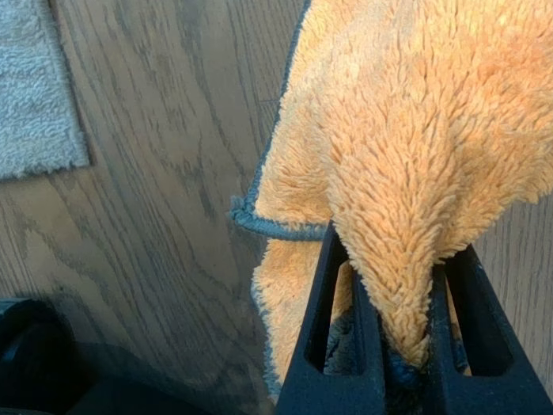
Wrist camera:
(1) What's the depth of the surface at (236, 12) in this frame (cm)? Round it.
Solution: 41 cm.
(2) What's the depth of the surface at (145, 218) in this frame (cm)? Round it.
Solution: 49 cm.
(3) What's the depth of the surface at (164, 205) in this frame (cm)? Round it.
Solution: 48 cm.
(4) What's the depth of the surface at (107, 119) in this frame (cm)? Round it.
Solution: 46 cm.
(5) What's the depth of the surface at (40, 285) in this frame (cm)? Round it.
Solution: 53 cm.
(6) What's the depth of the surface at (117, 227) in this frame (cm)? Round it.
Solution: 49 cm.
